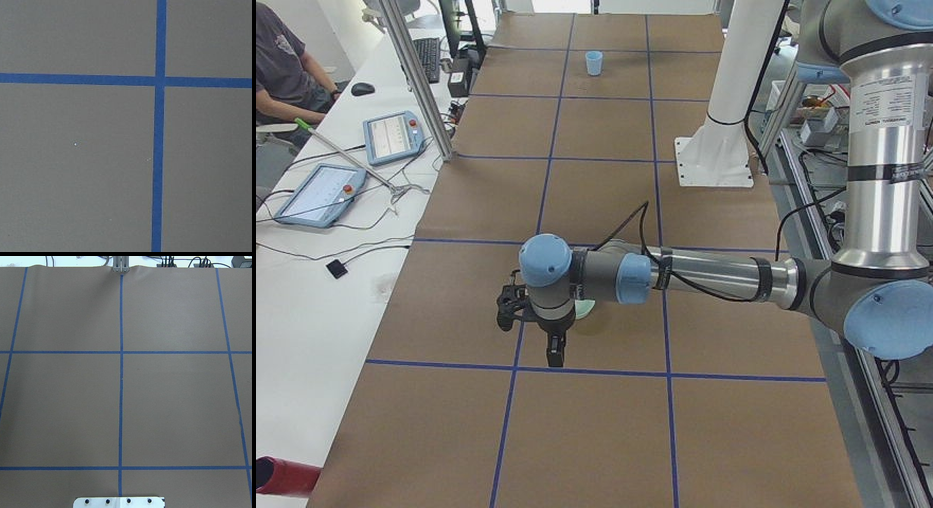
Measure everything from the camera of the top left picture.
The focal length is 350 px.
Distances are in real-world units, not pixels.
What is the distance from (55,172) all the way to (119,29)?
16.3 cm

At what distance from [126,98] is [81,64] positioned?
2.28 inches

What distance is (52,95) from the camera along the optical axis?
1.217ft

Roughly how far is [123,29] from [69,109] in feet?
0.327

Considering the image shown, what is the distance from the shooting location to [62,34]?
0.372 m

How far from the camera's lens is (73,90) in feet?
1.215

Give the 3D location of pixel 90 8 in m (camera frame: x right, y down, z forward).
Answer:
(-0.037, -0.121, 0.371)

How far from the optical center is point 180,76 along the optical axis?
36.7 centimetres

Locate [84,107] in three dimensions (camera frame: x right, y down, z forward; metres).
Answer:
(-0.043, -0.019, 0.370)

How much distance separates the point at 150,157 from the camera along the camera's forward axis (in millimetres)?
367

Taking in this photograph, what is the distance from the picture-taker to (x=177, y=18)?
1.208 ft

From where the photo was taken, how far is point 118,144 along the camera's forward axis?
0.368m

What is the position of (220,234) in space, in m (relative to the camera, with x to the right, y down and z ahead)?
(0.099, 0.114, 0.363)

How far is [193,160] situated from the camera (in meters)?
0.365

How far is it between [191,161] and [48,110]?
6.25 inches

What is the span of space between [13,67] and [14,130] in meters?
0.066

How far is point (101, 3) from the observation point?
37.1 centimetres

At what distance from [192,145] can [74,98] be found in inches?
5.23
